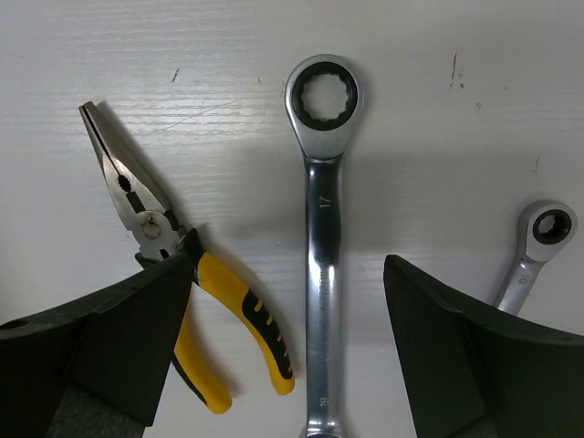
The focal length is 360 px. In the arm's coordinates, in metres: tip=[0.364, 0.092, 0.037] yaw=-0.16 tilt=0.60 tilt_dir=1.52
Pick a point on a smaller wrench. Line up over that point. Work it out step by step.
Smaller wrench: pixel (538, 242)
Going straight down, the gripper lands at: (291, 243)
Offset right in the image ≈ 0.110 m
Offset up in the image ≈ 0.006 m
Image right, in the arm's axes = (cos(yaw), sin(yaw)) = (cos(-0.16), sin(-0.16)) = (0.987, -0.159)
Image up, in the arm's axes = (-sin(yaw), cos(yaw)) = (0.159, 0.987)
Move = offset right × image right + offset up × image up = 0.110 × (0.987, -0.159) + 0.006 × (0.159, 0.987) = (0.110, -0.012) m
Goal = tip + move = (0.364, 0.092) + (0.110, -0.012) = (0.474, 0.080) m
Distance to move = √(0.110² + (-0.012)²) = 0.111 m
Already lined up (within 0.02 m)? 0.111 ≥ 0.02, so no
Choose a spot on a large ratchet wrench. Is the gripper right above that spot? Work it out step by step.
Large ratchet wrench: pixel (322, 228)
Going straight down, the gripper lands at: (291, 243)
Offset right in the image ≈ 0.015 m
Offset up in the image ≈ 0.009 m
Image right, in the arm's axes = (cos(yaw), sin(yaw)) = (cos(-0.16), sin(-0.16)) = (0.987, -0.159)
Image up, in the arm's axes = (-sin(yaw), cos(yaw)) = (0.159, 0.987)
Move = offset right × image right + offset up × image up = 0.015 × (0.987, -0.159) + 0.009 × (0.159, 0.987) = (0.016, 0.006) m
Goal = tip + move = (0.364, 0.092) + (0.016, 0.006) = (0.380, 0.098) m
Distance to move = √(0.016² + 0.006²) = 0.017 m
Lined up (within 0.02 m)? 0.017 < 0.02, so yes
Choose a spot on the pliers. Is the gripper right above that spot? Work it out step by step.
Pliers: pixel (155, 224)
Going straight down, the gripper lands at: (291, 243)
Offset right in the image ≈ -0.060 m
Offset up in the image ≈ 0.012 m
Image right, in the arm's axes = (cos(yaw), sin(yaw)) = (cos(-0.16), sin(-0.16)) = (0.987, -0.159)
Image up, in the arm's axes = (-sin(yaw), cos(yaw)) = (0.159, 0.987)
Move = offset right × image right + offset up × image up = -0.060 × (0.987, -0.159) + 0.012 × (0.159, 0.987) = (-0.057, 0.021) m
Goal = tip + move = (0.364, 0.092) + (-0.057, 0.021) = (0.307, 0.113) m
Distance to move = √((-0.057)² + 0.021²) = 0.061 m
Lined up (within 0.02 m)? 0.061 ≥ 0.02, so no
